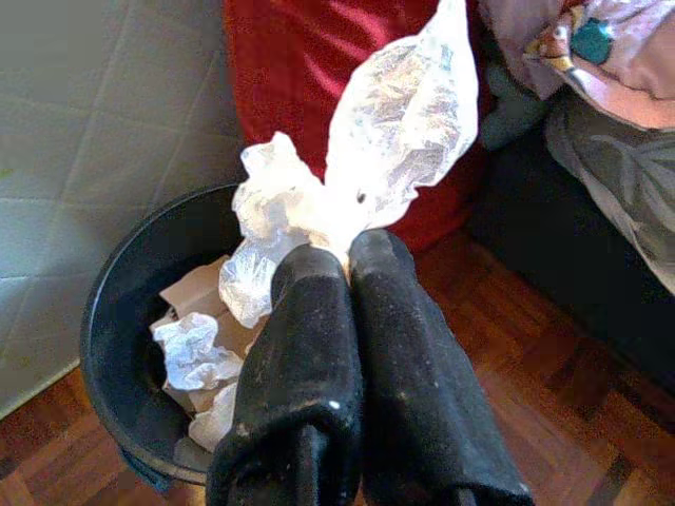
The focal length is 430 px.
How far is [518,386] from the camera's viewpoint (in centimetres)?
65.1

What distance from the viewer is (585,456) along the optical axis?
0.60m

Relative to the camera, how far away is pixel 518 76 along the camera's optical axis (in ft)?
1.57

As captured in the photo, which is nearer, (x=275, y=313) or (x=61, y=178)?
(x=275, y=313)

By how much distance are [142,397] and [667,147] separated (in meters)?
0.58

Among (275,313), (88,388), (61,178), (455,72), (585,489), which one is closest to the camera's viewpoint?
(275,313)

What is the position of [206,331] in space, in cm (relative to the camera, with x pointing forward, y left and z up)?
(45.4, 13.5, -8.5)

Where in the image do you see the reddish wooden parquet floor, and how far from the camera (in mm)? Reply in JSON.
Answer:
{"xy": [548, 369], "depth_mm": 664}

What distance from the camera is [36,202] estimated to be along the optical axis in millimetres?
435

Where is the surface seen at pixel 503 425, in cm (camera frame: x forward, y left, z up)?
(62.4, -24.7, -25.4)

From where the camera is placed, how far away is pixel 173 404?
1.538ft

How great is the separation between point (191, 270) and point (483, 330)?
463 millimetres

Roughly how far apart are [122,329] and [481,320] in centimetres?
53.0

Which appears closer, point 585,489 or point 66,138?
point 66,138

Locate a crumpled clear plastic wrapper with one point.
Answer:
(396, 116)

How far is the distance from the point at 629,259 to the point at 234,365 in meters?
0.49

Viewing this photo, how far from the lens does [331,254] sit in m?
0.09

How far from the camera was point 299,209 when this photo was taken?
10.2 cm

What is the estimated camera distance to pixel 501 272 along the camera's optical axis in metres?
0.75
